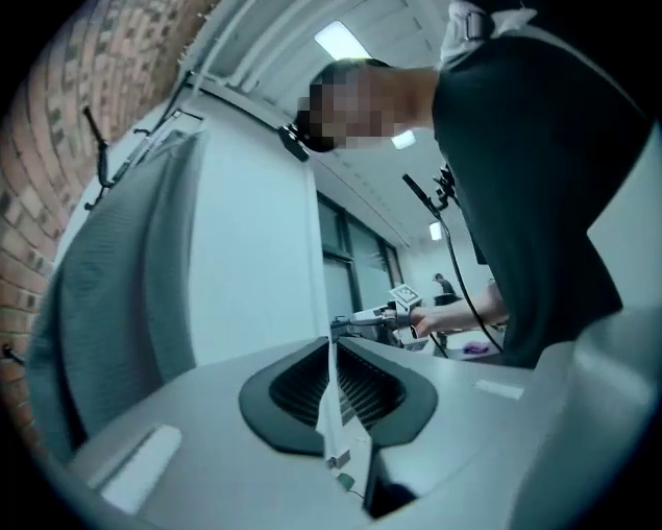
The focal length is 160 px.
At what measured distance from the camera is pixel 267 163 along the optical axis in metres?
1.092

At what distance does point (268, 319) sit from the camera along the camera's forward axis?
2.642 ft

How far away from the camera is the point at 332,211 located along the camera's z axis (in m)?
2.305

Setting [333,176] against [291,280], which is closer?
[291,280]

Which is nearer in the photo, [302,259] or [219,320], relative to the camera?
[219,320]

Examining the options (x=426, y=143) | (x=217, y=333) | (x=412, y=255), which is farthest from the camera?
(x=412, y=255)

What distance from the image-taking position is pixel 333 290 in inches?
71.80

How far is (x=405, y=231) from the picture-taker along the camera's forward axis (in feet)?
12.265

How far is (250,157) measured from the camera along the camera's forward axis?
0.970m

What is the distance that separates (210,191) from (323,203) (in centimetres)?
163.8

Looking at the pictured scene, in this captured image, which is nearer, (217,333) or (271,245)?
(217,333)

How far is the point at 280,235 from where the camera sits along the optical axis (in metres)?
1.036

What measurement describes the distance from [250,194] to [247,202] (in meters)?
0.079

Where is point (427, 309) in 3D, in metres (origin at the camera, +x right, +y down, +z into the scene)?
(0.230, 0.106, 0.333)

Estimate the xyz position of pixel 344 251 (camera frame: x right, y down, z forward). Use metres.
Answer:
(0.184, -0.178, 2.123)

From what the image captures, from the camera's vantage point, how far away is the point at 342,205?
237.2 centimetres

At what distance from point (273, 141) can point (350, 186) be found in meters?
1.153

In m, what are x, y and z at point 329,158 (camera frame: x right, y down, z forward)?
(-0.011, -1.318, 1.712)

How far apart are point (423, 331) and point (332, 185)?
2040 mm

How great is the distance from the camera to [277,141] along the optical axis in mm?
1258

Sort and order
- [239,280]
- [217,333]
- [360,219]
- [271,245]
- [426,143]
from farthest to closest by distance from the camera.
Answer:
1. [360,219]
2. [426,143]
3. [271,245]
4. [239,280]
5. [217,333]

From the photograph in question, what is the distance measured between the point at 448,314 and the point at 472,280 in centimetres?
334.2

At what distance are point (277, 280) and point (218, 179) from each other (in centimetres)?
71.4
